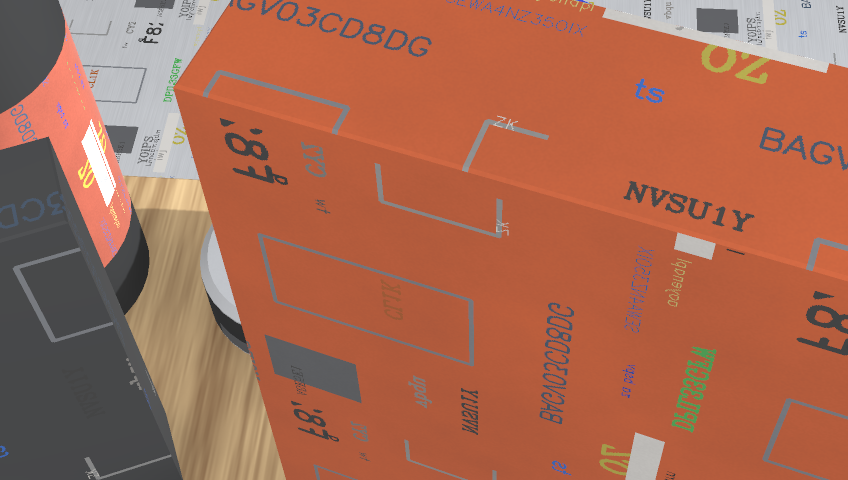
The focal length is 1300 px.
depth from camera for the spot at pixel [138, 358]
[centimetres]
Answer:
51.5 cm.
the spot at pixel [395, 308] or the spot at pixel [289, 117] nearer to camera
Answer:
The spot at pixel [289, 117].
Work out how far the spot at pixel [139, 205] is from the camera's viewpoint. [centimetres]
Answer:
64.5 cm.
